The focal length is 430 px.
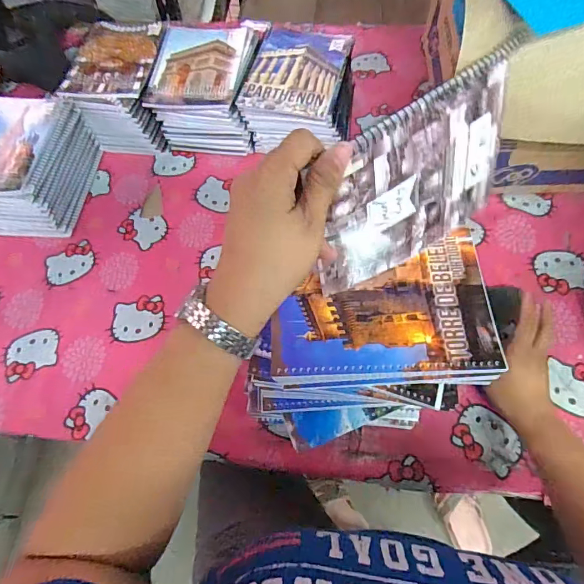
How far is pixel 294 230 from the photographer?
10.35 inches

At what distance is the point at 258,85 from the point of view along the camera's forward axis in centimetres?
69.9

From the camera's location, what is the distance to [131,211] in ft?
2.428

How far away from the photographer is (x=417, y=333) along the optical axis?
0.380 meters

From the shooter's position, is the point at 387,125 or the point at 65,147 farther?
the point at 65,147

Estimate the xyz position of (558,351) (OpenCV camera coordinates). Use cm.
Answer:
(36.7, 8.2, 59.2)

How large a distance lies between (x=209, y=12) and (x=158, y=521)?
126.2cm

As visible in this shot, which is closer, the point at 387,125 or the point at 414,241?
the point at 387,125

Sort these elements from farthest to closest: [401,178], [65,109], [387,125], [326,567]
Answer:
1. [65,109]
2. [401,178]
3. [387,125]
4. [326,567]

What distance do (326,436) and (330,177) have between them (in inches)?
11.36

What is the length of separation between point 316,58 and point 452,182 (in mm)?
460

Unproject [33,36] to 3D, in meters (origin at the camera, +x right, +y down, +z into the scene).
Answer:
(-0.544, -0.537, 0.901)

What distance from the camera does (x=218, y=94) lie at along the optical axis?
693 mm

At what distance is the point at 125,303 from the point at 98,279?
6.7 centimetres

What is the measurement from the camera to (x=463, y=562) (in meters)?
0.277

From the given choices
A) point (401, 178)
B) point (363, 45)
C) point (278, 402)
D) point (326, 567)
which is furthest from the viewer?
point (363, 45)

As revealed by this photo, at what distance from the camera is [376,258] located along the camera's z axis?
38.5cm

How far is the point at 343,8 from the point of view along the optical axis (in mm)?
1503

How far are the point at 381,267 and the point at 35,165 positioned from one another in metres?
0.557

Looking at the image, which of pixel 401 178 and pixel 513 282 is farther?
pixel 513 282

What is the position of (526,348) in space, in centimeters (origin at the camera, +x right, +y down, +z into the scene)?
(28.5, 6.9, 52.2)

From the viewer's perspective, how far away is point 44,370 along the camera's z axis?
624 millimetres

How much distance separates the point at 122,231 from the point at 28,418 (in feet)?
1.035
